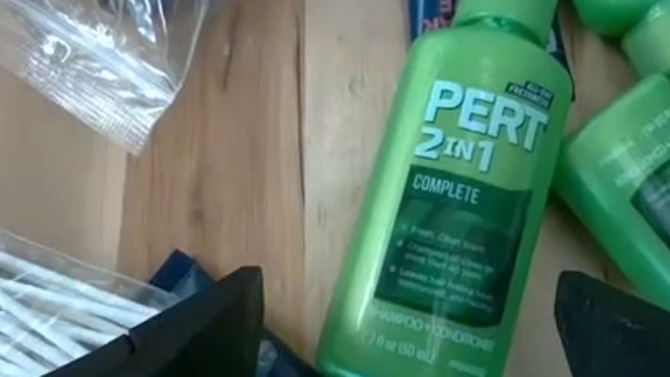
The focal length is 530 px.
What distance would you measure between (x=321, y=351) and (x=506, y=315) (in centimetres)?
3.7

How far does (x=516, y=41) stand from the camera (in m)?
0.113

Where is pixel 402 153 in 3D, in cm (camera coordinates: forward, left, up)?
(11.1, -1.4, 0.7)

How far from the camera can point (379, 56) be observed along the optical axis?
143 mm

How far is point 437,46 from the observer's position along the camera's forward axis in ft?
0.383

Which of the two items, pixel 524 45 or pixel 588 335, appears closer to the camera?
pixel 588 335

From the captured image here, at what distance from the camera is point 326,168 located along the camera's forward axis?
134 mm

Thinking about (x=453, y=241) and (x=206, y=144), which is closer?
(x=453, y=241)

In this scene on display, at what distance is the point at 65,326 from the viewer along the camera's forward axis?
0.108 m

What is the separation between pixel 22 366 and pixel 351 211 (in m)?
0.075

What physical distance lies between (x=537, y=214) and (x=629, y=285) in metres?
0.040

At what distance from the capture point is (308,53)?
14.2 centimetres

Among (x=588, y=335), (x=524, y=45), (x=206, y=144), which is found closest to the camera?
(x=588, y=335)

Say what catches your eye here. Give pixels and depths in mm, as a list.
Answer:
- bright green plastic bottle (455, 206): 105 mm

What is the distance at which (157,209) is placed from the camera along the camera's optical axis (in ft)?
0.423

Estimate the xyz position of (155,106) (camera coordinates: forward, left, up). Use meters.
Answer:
(0.136, 0.044, 0.020)

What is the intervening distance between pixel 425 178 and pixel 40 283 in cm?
8.3

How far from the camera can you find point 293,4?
14.6 centimetres
